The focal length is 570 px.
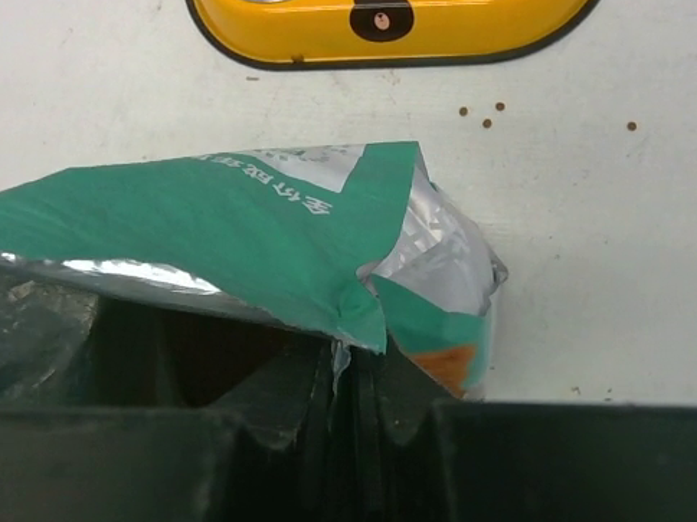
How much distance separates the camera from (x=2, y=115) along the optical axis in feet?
1.842

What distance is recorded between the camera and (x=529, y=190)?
17.48 inches

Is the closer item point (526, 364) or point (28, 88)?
point (526, 364)

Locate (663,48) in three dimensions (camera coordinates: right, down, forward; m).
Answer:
(0.245, -0.166, 0.429)

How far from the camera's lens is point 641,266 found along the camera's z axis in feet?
1.383

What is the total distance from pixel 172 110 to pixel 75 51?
12.7 centimetres

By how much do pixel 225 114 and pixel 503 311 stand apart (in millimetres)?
295

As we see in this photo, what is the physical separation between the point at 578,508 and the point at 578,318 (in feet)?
1.415

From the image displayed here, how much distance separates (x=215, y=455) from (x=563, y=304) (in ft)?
1.420

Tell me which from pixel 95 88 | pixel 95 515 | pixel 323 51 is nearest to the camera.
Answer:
pixel 95 515

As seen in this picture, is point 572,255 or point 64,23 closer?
point 572,255

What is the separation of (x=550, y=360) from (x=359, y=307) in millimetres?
362

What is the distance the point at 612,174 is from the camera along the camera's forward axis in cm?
43.1

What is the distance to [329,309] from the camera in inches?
4.11

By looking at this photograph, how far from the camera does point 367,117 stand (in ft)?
1.568

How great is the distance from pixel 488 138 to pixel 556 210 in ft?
0.258

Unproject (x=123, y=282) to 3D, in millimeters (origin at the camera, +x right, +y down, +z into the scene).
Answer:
(-38, 4, 97)

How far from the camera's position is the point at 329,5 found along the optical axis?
0.446m

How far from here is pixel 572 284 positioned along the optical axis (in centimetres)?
43.2

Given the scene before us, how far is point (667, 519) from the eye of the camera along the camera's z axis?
0.098 ft

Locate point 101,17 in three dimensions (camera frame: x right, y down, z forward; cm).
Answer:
(-24.0, -23.7, 54.4)

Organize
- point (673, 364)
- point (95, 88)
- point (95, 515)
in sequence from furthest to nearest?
point (95, 88), point (673, 364), point (95, 515)

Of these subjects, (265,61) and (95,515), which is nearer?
(95,515)
